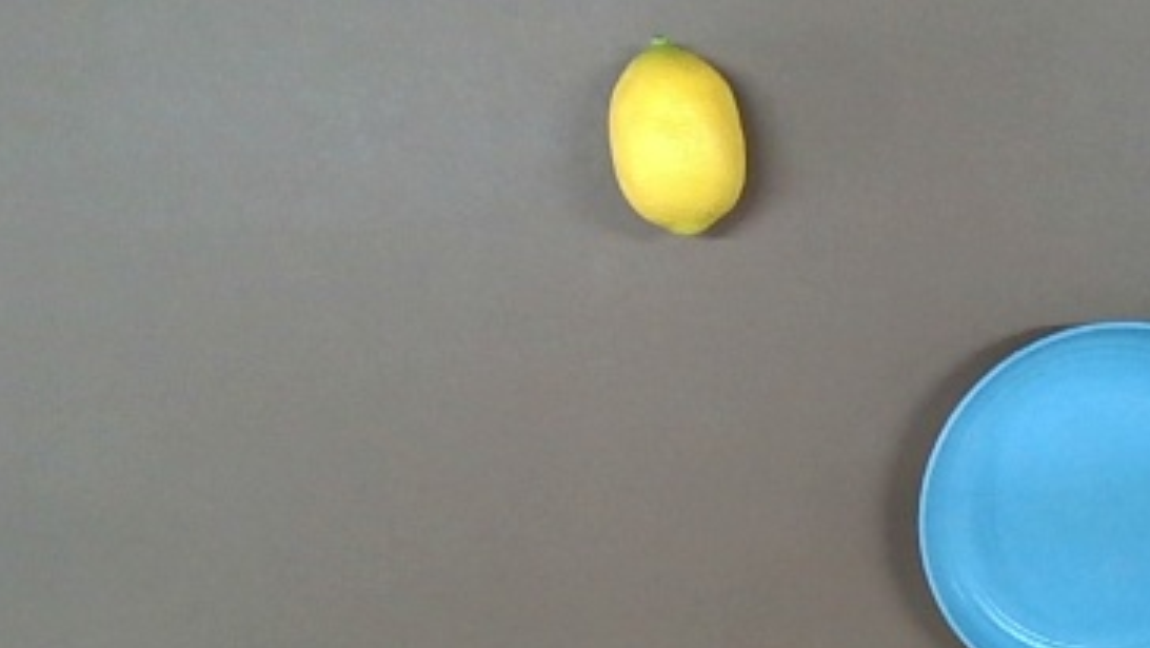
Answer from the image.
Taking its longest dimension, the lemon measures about 91 mm.
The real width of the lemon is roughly 61 mm.
